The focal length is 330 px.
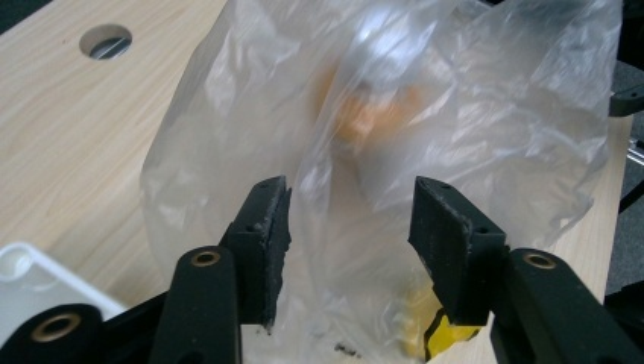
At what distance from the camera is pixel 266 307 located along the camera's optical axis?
7.6 centimetres

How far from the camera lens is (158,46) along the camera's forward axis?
1.106 ft

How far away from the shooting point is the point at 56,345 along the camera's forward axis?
48mm

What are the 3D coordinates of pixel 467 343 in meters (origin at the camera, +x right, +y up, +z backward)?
(0.107, -0.120, -0.243)

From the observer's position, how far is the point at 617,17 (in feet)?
0.830

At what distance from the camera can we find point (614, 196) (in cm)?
30.7

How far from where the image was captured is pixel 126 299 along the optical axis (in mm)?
238

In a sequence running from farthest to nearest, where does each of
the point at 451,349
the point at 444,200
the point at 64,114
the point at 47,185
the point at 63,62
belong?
1. the point at 63,62
2. the point at 64,114
3. the point at 47,185
4. the point at 451,349
5. the point at 444,200

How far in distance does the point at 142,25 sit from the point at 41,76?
0.351 feet

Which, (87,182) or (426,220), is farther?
(87,182)

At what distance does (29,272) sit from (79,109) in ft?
0.611

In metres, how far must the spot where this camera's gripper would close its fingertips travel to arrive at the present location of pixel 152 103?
0.270

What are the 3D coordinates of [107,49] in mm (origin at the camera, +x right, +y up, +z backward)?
(-226, 140, -343)

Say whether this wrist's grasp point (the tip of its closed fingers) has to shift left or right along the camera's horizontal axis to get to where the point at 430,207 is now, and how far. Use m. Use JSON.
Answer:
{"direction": "right", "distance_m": 0.020}

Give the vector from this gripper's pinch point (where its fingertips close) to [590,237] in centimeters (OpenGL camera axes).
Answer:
(22.6, -4.1, -17.4)

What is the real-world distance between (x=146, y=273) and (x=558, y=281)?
26.0 cm

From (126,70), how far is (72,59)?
55 mm

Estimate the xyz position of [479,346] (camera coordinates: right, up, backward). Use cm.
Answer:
(11.7, -12.2, -24.3)

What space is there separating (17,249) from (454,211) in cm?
21.0

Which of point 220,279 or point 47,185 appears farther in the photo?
point 47,185

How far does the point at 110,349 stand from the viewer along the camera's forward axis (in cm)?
5.7

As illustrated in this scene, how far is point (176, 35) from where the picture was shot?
34.5 centimetres

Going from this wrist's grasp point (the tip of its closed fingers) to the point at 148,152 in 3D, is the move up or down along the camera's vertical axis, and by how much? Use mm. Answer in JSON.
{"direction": "up", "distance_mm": 33}

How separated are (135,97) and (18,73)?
0.113 meters

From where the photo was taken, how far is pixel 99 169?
0.277 metres

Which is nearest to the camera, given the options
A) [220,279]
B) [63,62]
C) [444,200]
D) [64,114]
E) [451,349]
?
[220,279]
